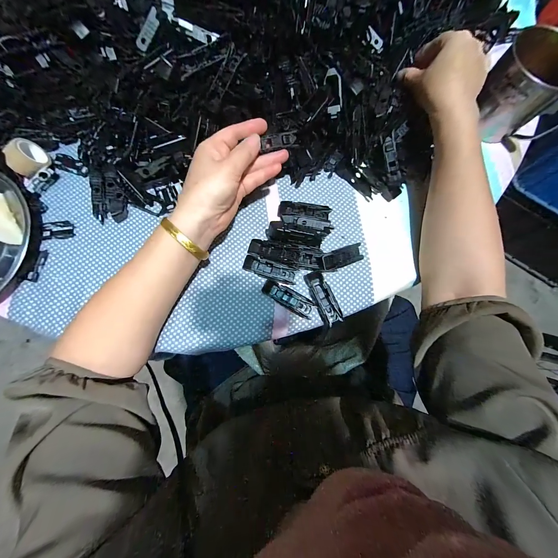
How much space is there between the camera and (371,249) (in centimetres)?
31.8

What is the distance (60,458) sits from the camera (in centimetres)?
19.2

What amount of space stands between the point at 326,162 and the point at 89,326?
0.33m

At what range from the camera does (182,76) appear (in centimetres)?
26.6

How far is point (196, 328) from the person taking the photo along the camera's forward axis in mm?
287

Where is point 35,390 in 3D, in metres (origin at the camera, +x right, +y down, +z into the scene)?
(-0.199, 0.091, 0.198)

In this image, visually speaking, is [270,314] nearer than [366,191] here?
Yes

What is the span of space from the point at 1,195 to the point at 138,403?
31.1cm

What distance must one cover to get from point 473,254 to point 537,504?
21.5cm

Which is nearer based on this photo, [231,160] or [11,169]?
[231,160]

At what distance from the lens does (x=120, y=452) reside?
0.649ft

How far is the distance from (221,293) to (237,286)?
21 mm

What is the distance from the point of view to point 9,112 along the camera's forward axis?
0.29 m

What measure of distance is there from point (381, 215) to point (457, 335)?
6.78 inches

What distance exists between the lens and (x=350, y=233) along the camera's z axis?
32.2 cm

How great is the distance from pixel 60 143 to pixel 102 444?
0.38m

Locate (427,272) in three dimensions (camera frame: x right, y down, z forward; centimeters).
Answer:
(18.7, -0.8, 30.5)

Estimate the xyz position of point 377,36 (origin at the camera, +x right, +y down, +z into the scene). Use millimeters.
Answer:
(127, -313, 312)

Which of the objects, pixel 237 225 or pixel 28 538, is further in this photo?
pixel 237 225

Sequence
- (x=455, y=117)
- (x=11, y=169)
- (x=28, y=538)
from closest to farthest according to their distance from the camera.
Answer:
1. (x=28, y=538)
2. (x=455, y=117)
3. (x=11, y=169)

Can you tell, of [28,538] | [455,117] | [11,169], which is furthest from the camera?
[11,169]

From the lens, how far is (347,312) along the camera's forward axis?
0.987ft

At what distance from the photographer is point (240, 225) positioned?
31.7cm
